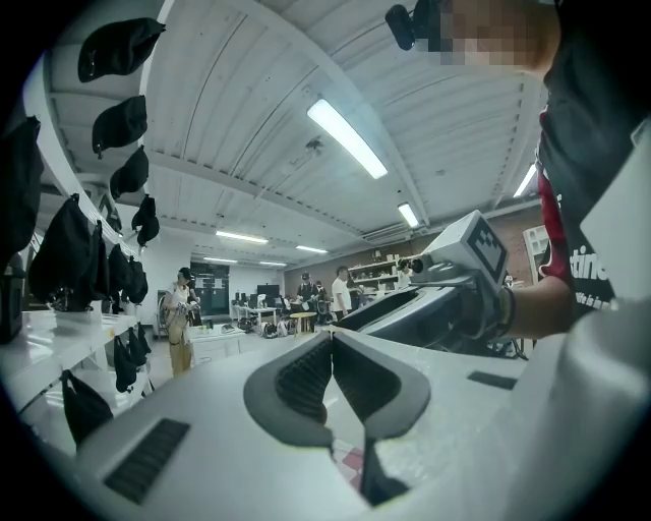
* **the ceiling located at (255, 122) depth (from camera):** 1.2 metres
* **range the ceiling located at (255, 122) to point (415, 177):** 2.5 metres
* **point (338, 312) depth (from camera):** 2.8 metres
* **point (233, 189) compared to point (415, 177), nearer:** point (233, 189)
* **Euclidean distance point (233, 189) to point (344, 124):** 1.7 metres
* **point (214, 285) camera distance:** 4.2 metres
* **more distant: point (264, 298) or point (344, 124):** point (264, 298)
